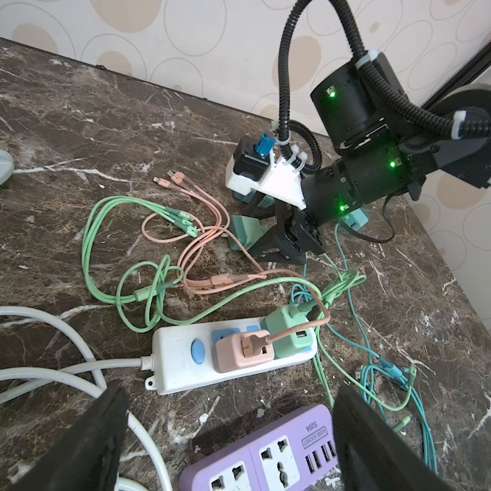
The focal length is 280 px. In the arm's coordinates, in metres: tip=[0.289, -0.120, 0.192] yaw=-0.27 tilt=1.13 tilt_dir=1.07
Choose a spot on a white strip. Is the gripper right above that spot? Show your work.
White strip: at (169, 365)
Spot straight below the gripper: (135, 433)
Offset right in the image ~ 0.019 m
Offset up in the image ~ 0.048 m
Image right, in the arm's axes = (cos(yaw), sin(yaw)) = (cos(-0.27), sin(-0.27)) = (0.964, -0.267)
Image up, in the arm's axes = (-sin(yaw), cos(yaw)) = (0.267, 0.964)
Move = offset right * image right + offset up * image up = 0.019 * (0.964, -0.267) + 0.048 * (0.267, 0.964) = (0.031, 0.041) m
New position = tip + move = (0.289, -0.120) + (0.031, 0.041) = (0.320, -0.079) m
Distance to move = sqrt(0.031**2 + 0.041**2) = 0.051 m
Lined up (within 0.02 m)? 0.051 >= 0.02, so no
